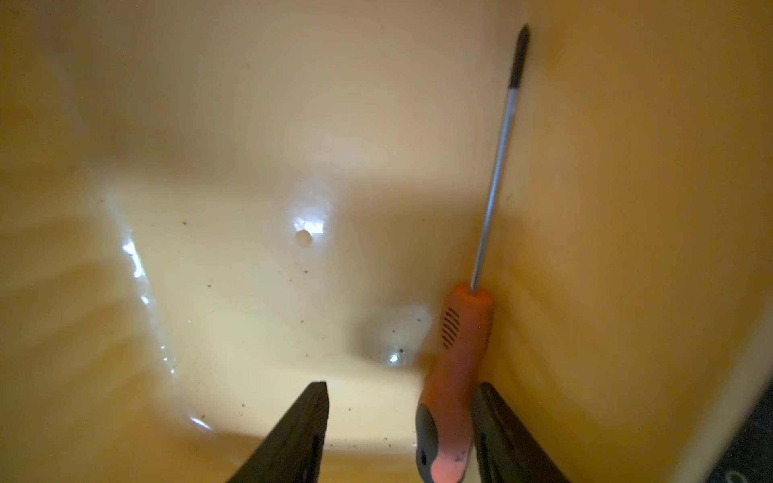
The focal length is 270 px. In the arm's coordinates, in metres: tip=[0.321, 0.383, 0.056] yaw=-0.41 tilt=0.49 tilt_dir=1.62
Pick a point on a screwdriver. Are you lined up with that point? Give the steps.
Screwdriver: at (444, 418)
Going straight down, the gripper lands at: (408, 357)
Gap right in the image ≈ 0.018 m
Gap up in the image ≈ -0.013 m
Image right, in the arm's axes = (cos(yaw), sin(yaw)) = (cos(-0.41), sin(-0.41)) = (0.917, -0.399)
Image up, in the arm's axes = (-sin(yaw), cos(yaw)) = (0.399, 0.917)
Move = gap right × image right + gap up × image up = 0.018 × (0.917, -0.399) + (-0.013) × (0.399, 0.917) = (0.011, -0.019) m
Goal = tip + move = (0.321, 0.383) + (0.011, -0.019) = (0.332, 0.364) m
Distance to move = √(0.011² + (-0.019)²) = 0.022 m
Lined up (within 0.02 m)? 0.022 ≥ 0.02, so no
